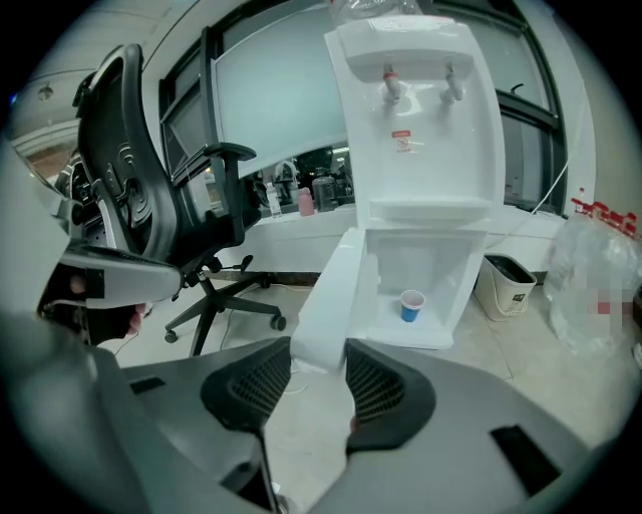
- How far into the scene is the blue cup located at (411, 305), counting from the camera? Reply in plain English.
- The distance from the camera to the blue cup located at (411, 305) is 16.0 inches.
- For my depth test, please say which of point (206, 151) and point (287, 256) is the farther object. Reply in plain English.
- In this photo, of point (206, 151) and point (287, 256), the more distant one is point (287, 256).
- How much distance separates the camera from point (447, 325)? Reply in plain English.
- The camera's distance to point (447, 325) comes out to 13.9 inches.
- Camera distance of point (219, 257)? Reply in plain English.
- The distance between the lens and point (219, 257) is 38.6 inches.
